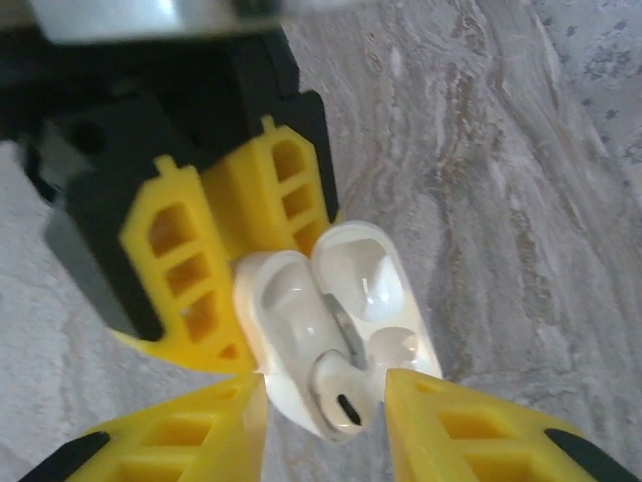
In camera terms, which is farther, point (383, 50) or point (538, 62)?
point (538, 62)

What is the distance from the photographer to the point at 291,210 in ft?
0.367

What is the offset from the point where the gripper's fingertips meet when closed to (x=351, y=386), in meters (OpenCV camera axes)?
(0.007, 0.004, 0.014)

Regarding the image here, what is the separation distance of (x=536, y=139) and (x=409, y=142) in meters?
0.176

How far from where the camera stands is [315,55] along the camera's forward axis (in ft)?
1.136

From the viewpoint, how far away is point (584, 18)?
439 millimetres

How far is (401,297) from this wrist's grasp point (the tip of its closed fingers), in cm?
3.0

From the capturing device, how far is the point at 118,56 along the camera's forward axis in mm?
74

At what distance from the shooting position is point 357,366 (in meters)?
0.115

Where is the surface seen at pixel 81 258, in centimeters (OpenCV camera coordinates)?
(-4.6, 0.3, 7.4)

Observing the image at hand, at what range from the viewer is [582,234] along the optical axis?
0.436m

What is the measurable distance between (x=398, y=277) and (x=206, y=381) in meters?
0.204

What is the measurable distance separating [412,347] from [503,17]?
0.497 metres

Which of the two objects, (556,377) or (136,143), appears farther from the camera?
(556,377)

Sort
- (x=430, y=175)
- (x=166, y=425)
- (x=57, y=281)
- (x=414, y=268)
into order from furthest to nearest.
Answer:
(x=430, y=175), (x=414, y=268), (x=57, y=281), (x=166, y=425)

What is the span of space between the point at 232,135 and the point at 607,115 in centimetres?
51.8

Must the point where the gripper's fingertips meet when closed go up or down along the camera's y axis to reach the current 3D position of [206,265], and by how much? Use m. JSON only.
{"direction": "up", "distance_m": 0.030}

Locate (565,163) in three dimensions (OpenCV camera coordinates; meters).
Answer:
(0.280, -0.089, 0.450)

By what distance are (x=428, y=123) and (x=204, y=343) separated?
1.137 ft

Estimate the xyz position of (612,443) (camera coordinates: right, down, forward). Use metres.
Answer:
(0.289, 0.202, 0.387)

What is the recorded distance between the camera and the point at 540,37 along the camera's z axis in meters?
0.481

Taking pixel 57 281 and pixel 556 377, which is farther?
pixel 556 377

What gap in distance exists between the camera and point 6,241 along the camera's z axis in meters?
0.232

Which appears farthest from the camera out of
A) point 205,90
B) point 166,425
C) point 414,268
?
point 414,268

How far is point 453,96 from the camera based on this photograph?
0.402m

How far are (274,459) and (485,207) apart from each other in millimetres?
292

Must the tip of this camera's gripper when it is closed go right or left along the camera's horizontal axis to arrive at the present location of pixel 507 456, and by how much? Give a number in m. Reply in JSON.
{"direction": "right", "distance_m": 0.027}
